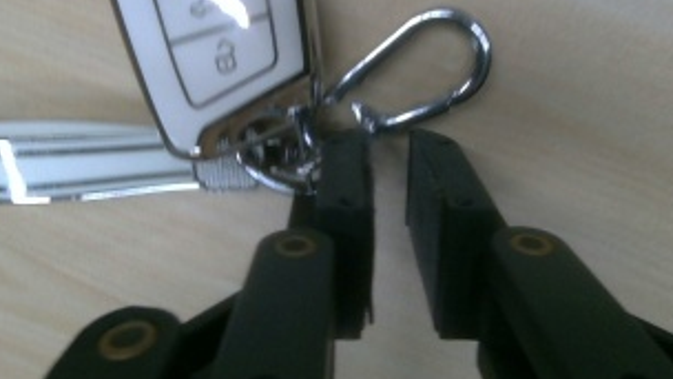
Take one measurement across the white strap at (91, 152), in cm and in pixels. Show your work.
Real size: about 2.0 cm
Opposite edges: (91, 123), (91, 198)
Size in pixels = 198 - 123 = 75 px
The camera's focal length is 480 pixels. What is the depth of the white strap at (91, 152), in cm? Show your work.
Depth = focal length * real size / size in pixels = 480 * 2.0 / 75 = 12.8 cm
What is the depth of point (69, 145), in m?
0.124
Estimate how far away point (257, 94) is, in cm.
10.2
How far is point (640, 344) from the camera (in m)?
0.050
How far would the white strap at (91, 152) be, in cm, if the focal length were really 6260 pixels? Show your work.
Depth = focal length * real size / size in pixels = 6260 * 2.0 / 75 = 166.9 cm
